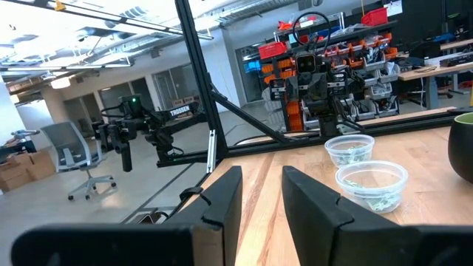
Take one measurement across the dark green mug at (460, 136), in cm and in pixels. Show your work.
True size ≈ 10.1 cm
Edges: (460, 115), (460, 176)
Apparent size = 176 − 115 = 61 px
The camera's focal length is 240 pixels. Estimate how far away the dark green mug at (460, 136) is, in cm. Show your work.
Depth = focal length × true size / apparent size = 240 × 10.1 / 61 = 39.7 cm
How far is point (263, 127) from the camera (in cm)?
76.8
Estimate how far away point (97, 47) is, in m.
5.387
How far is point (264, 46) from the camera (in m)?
2.684
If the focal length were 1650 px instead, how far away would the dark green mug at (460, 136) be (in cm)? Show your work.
Depth = focal length × true size / apparent size = 1650 × 10.1 / 61 = 273.2 cm
